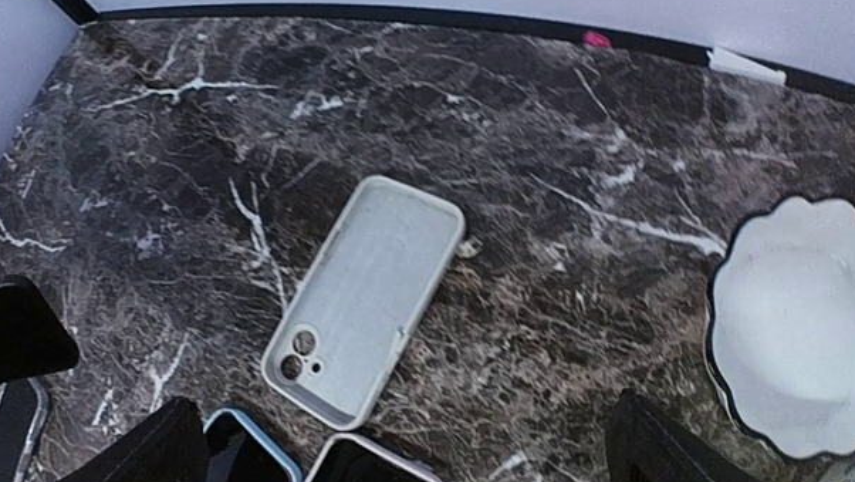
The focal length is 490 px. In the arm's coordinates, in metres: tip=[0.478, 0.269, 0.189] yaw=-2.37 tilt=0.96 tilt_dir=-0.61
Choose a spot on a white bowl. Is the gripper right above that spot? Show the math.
White bowl: at (790, 360)
Where the gripper would land: (491, 425)
Error right in the image: about 0.171 m
Error up in the image: about 0.009 m
Image right, in the arm's axes = (cos(yaw), sin(yaw)) = (cos(-2.37), sin(-2.37)) = (-0.717, -0.697)
Image up, in the arm's axes = (-sin(yaw), cos(yaw)) = (0.697, -0.717)
Move = error right * image right + error up * image up = 0.171 * (-0.717, -0.697) + 0.009 * (0.697, -0.717) = (-0.116, -0.126) m
New position = tip + move = (0.478, 0.269) + (-0.116, -0.126) = (0.362, 0.143) m
Length of the move = sqrt((-0.116)^2 + (-0.126)^2) = 0.171 m
Lined up (within 0.02 m)? 0.171 >= 0.02, so no
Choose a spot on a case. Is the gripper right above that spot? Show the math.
Case: at (341, 336)
Where the gripper would land: (491, 425)
Error right in the image: about -0.087 m
Error up in the image: about 0.055 m
Image right, in the arm's axes = (cos(yaw), sin(yaw)) = (cos(-2.37), sin(-2.37)) = (-0.717, -0.697)
Image up, in the arm's axes = (-sin(yaw), cos(yaw)) = (0.697, -0.717)
Move = error right * image right + error up * image up = -0.087 * (-0.717, -0.697) + 0.055 * (0.697, -0.717) = (0.101, 0.021) m
New position = tip + move = (0.478, 0.269) + (0.101, 0.021) = (0.579, 0.290) m
Length of the move = sqrt(0.101^2 + 0.021^2) = 0.103 m
Lined up (within 0.02 m)? 0.103 >= 0.02, so no
